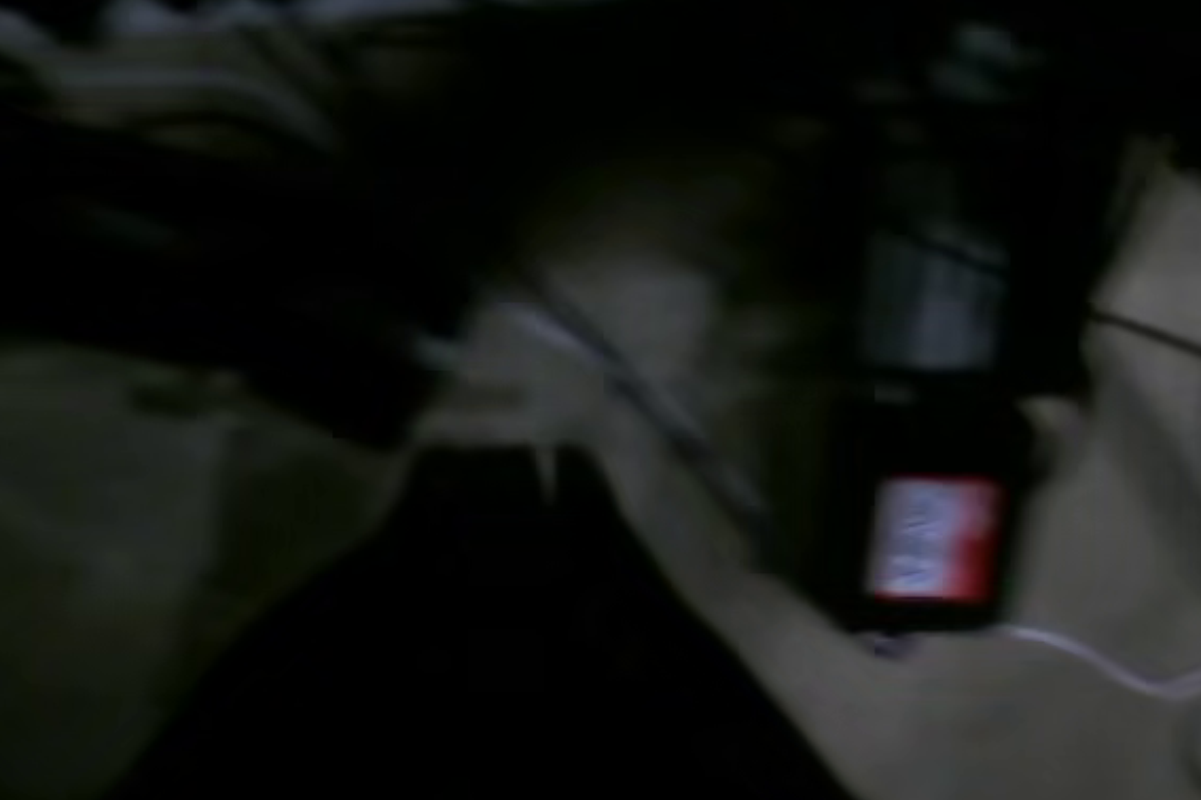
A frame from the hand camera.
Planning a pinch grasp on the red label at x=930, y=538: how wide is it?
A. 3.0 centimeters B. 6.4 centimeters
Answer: B
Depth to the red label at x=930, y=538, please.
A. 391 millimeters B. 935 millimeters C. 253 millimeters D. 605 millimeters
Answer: D
